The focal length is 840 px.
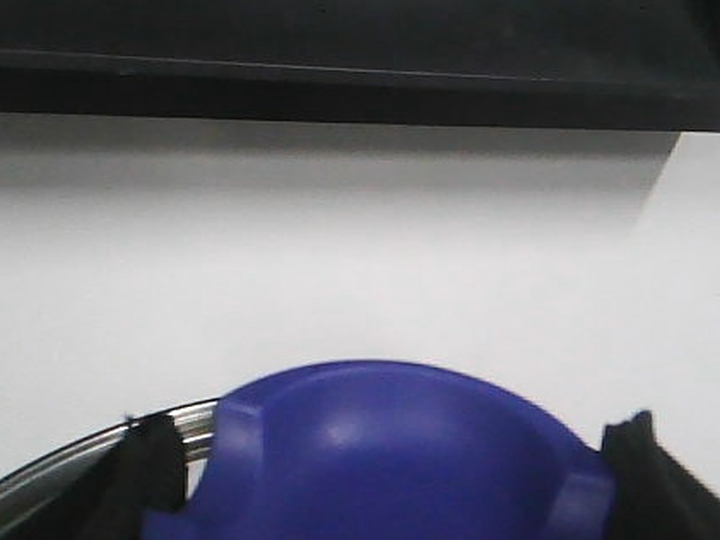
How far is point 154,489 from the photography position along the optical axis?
0.098 meters

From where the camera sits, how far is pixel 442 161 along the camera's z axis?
44.2cm

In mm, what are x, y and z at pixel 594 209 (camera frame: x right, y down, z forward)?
(136, -35, 482)

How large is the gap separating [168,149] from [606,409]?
0.310 meters

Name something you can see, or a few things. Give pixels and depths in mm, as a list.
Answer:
- rounded blue knob (394,520): 116 mm
- dark overhead shelf (325,0): 360 mm

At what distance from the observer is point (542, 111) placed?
38.2 centimetres

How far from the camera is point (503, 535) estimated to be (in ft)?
0.373

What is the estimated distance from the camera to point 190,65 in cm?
32.1

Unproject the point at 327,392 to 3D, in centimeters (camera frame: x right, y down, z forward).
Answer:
(-0.5, 1.8, 12.5)

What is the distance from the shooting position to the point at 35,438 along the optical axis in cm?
40.8

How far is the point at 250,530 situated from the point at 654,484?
0.163 ft

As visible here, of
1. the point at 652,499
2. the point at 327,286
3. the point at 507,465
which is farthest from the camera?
the point at 327,286

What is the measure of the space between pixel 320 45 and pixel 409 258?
0.138 metres

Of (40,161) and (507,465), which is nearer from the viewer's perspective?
(507,465)

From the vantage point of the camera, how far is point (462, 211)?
1.488 ft

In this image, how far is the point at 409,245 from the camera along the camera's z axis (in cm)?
44.8

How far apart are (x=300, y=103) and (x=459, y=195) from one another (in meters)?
0.136

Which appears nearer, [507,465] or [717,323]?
[507,465]
